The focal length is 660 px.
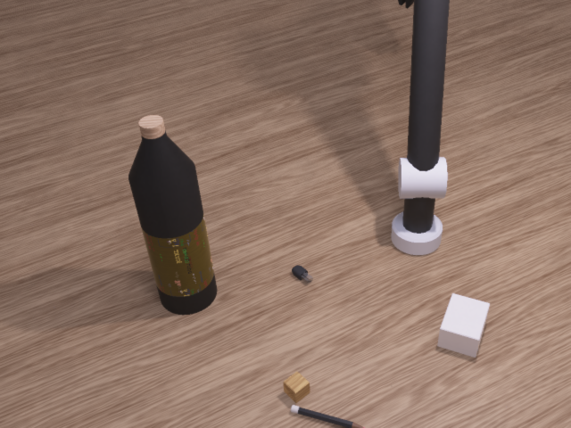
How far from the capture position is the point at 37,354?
3.102ft

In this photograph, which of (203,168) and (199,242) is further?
(203,168)

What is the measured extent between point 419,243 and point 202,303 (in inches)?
13.63

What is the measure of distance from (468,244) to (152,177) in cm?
52.7

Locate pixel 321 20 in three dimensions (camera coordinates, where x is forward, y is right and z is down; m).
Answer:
(1.732, 0.094, -0.507)

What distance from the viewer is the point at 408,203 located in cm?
101.6

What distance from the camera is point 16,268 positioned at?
108.2 centimetres

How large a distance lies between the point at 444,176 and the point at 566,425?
36.8 cm

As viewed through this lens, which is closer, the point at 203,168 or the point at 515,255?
the point at 515,255

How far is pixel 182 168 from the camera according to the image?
84.5 centimetres

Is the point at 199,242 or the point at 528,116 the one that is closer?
the point at 199,242

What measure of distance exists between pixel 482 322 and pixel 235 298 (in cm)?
36.0

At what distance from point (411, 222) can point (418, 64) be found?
9.83 inches

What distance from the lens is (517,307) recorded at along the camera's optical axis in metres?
0.96

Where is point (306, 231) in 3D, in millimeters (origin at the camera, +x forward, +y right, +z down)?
(1112, 35, 29)

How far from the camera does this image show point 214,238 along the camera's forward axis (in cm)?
111.1

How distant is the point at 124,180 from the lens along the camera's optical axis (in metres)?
1.25

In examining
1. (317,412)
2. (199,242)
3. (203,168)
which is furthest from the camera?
(203,168)

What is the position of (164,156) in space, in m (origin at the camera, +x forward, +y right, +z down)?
(0.828, -0.151, -0.072)

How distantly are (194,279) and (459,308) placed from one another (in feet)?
1.23

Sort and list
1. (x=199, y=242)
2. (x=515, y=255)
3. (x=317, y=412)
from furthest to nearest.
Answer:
(x=515, y=255)
(x=199, y=242)
(x=317, y=412)

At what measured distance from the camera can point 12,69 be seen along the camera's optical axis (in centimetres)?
161.5

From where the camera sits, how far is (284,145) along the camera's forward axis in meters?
1.31
